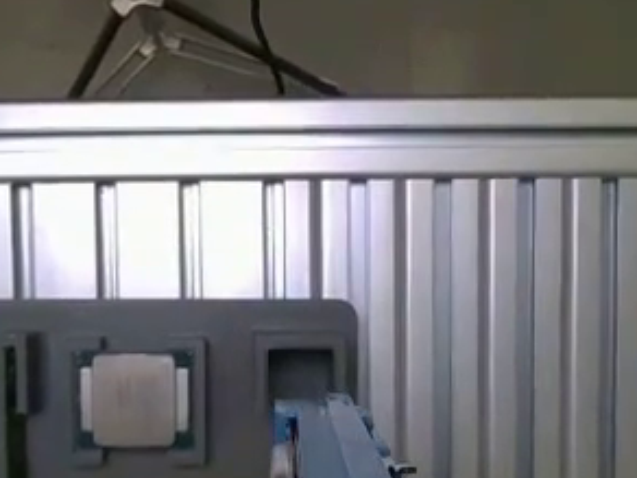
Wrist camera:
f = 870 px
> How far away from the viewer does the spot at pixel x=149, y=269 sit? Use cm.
40.7cm
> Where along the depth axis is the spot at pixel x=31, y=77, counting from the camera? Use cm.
124.0cm
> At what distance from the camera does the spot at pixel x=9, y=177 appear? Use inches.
15.9in
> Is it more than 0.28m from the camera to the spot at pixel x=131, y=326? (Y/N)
Y
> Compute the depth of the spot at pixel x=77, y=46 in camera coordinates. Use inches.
49.2in
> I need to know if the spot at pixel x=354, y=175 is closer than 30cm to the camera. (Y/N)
N
